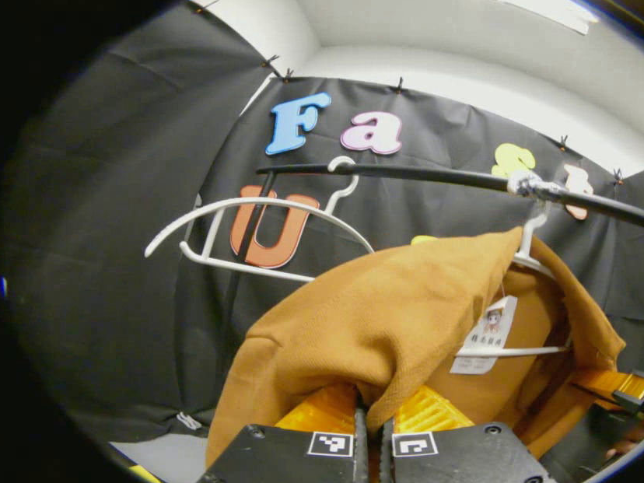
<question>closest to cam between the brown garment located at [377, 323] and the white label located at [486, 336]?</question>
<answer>The brown garment</answer>
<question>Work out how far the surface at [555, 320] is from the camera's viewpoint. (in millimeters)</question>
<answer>~133 millimetres</answer>
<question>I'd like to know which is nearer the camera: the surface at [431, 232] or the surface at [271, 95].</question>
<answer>The surface at [431, 232]</answer>
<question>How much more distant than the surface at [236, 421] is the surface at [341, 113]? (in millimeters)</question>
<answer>~696 millimetres</answer>
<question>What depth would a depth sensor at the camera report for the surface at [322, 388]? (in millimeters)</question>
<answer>~104 millimetres</answer>
